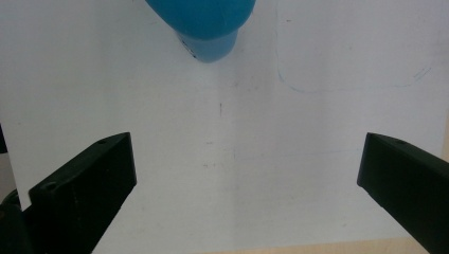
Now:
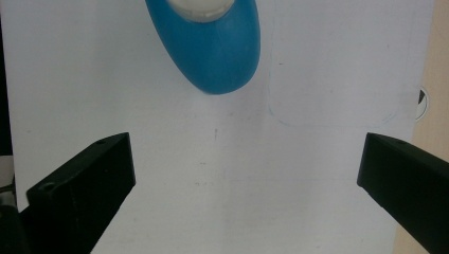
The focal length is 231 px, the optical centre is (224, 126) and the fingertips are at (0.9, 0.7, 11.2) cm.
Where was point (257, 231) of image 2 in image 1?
[275, 212]
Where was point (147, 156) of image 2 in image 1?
[149, 139]
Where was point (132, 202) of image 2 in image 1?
[139, 191]
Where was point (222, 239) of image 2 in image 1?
[238, 223]
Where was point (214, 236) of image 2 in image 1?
[228, 220]
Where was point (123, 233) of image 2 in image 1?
[132, 223]
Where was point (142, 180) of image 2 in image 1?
[146, 166]
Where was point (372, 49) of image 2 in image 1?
out of view
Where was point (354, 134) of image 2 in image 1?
[378, 97]
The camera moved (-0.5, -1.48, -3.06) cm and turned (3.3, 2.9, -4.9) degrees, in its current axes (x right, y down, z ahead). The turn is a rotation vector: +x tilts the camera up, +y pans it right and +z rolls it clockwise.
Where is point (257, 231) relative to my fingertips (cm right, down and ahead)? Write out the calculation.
In image 1: (275, 212)
Lens distortion: small
With the camera's turn undone = (275, 212) rotated by (-3.3, -2.9, 4.9) degrees = (256, 230)
Parallax in x = 256 − 257 = -1 px, too small to triangulate
Depth by eye ≈ 30.9 cm
Right of the camera = (x − centre x) × depth ÷ focal length = (257 − 224) × 30.9 ÷ 231 = 4.4 cm
Down from the camera = (y − centre y) × depth ÷ focal length = (231 − 126) × 30.9 ÷ 231 = 14.0 cm
From the fingertips = (right, down, depth) − fingertips = (4.4, 14.0, 30.9) − (0.9, 0.7, 11.2) = (3.5, 13.3, 19.7) cm
Is that point where the fingertips would close? no
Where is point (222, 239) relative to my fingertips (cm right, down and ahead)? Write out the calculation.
In image 1: (238, 223)
Lens distortion: small
With the camera's turn undone = (238, 223) rotated by (-3.3, -2.9, 4.9) degrees = (217, 239)
Parallax in x = 217 − 222 = -5 px, too small to triangulate
Depth by eye ≈ 30.7 cm
Right of the camera = (x − centre x) × depth ÷ focal length = (222 − 224) × 30.7 ÷ 231 = -0.3 cm
Down from the camera = (y − centre y) × depth ÷ focal length = (239 − 126) × 30.7 ÷ 231 = 15.0 cm
From the fingertips = (right, down, depth) − fingertips = (-0.3, 15.0, 30.7) − (0.9, 0.7, 11.2) = (-1.2, 14.3, 19.5) cm
Is that point where the fingertips would close? no
